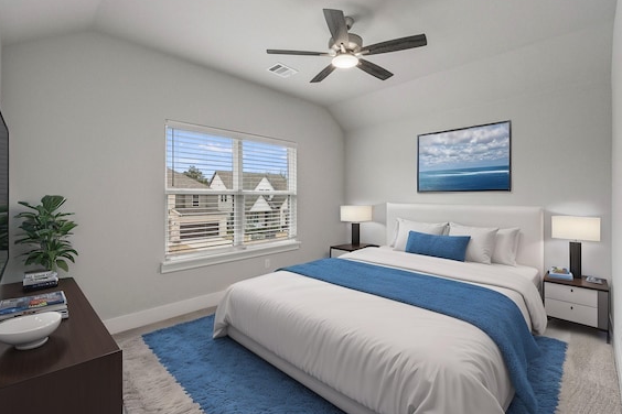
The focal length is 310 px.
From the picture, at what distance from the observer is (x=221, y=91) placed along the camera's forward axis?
386 cm

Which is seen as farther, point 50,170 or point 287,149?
point 287,149

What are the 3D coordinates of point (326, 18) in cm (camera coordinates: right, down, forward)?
(11, -133, 218)

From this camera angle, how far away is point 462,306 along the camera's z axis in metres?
2.05

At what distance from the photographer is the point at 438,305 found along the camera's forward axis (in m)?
2.08

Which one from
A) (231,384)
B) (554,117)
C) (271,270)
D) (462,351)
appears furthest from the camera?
(271,270)

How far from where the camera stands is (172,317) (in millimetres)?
3503

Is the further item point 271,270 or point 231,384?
point 271,270

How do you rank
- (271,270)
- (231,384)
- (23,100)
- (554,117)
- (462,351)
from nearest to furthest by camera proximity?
(462,351) → (231,384) → (23,100) → (554,117) → (271,270)

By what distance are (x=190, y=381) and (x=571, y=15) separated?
413 cm

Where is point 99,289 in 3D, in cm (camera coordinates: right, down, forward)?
(-200, 78, 306)

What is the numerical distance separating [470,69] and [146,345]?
4.33 meters

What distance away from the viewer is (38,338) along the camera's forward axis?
140 cm

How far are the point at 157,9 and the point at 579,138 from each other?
4.23 m

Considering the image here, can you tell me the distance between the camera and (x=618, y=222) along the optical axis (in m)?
2.42

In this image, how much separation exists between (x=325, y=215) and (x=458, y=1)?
3446mm

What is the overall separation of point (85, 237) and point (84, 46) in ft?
5.77

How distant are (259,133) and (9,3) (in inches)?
99.8

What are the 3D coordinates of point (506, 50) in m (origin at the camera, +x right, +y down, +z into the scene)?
(1.97, -1.58, 3.06)

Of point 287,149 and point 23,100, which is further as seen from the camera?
point 287,149

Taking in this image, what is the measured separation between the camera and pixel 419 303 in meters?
2.14

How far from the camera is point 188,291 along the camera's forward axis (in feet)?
12.0

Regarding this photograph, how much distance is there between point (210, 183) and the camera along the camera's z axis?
3874 millimetres
